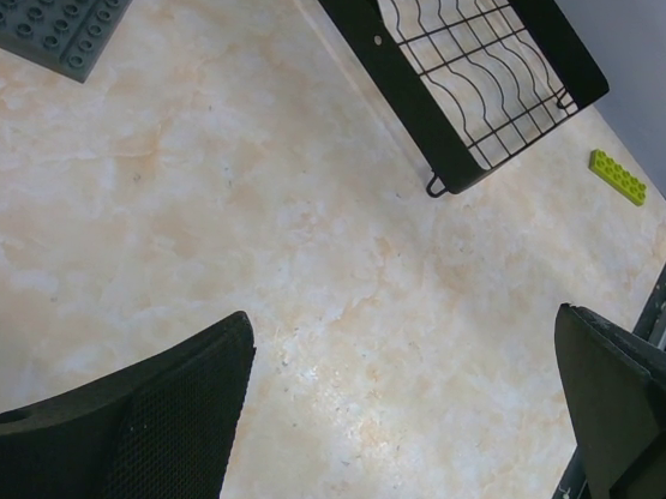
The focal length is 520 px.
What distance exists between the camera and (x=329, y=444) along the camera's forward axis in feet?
1.286

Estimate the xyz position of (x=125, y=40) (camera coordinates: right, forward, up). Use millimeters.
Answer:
(-161, 435, 165)

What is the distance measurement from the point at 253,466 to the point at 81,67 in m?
0.311

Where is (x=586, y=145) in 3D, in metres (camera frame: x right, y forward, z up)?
(0.334, 0.644, 0.138)

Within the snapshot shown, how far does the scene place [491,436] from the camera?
44.7 centimetres

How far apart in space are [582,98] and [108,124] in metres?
0.531

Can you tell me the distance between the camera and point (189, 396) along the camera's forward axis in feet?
0.357

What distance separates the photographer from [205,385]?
0.117 metres

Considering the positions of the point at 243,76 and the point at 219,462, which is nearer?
the point at 219,462

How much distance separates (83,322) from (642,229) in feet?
2.092

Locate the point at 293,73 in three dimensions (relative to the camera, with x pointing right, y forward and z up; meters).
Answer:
(-0.035, 0.490, 0.162)

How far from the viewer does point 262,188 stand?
0.440m

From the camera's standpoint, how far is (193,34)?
461 millimetres

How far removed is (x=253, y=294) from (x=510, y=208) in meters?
0.302

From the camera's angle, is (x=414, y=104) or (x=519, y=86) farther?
(x=519, y=86)

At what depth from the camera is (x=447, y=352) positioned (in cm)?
45.8

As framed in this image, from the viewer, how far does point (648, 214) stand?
2.150 feet

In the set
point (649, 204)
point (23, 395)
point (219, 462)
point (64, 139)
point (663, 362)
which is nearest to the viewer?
point (663, 362)

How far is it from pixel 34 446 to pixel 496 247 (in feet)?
1.634

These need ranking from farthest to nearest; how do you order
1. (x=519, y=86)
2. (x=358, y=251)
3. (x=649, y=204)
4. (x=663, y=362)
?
(x=649, y=204) > (x=519, y=86) > (x=358, y=251) > (x=663, y=362)

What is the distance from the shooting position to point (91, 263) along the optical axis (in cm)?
37.2

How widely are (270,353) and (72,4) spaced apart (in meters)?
0.293

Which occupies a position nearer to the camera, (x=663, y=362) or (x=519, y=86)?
(x=663, y=362)
